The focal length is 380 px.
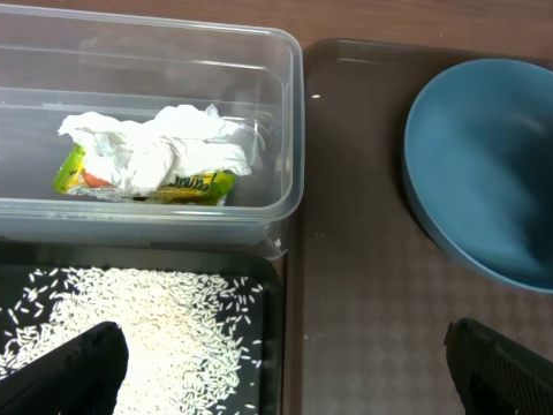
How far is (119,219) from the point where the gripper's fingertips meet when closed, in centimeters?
16.0

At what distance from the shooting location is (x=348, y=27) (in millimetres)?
388

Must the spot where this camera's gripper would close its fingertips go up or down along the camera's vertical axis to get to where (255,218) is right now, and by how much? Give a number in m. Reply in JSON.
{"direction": "up", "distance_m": 0.028}

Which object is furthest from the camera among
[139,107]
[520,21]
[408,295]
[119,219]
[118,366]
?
[520,21]

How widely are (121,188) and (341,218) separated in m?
0.171

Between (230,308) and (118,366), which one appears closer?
(118,366)

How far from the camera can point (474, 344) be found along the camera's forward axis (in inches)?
3.25

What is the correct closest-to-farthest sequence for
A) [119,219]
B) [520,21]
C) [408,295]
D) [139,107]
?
[119,219], [408,295], [139,107], [520,21]

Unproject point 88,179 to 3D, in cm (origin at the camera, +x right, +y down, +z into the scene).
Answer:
(-14.0, -2.1, 28.0)

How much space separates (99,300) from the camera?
27.3 centimetres

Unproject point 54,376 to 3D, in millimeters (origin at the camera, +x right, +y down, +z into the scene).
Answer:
(-41, 31, 69)

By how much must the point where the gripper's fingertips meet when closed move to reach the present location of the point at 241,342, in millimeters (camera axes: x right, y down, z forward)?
(-26, 64, 175)

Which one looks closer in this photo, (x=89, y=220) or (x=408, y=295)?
(x=89, y=220)

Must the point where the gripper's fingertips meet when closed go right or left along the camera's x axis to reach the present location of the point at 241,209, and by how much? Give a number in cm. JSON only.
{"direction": "left", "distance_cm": 2.0}

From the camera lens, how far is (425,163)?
32.1 cm

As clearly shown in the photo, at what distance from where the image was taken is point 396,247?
306 mm

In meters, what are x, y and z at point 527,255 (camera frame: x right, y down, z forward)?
(0.211, 0.040, 0.308)

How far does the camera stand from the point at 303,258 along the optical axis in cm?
29.4

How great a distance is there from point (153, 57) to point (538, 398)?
28.7cm

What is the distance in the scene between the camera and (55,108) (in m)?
0.322

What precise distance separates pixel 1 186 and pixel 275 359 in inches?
9.95

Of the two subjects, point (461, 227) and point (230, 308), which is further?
point (461, 227)

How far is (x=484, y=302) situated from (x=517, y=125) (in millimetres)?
176

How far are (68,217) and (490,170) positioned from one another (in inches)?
13.41

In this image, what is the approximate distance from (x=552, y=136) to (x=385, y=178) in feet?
0.545

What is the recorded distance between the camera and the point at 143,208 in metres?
0.221

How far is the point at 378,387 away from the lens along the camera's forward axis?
0.876ft
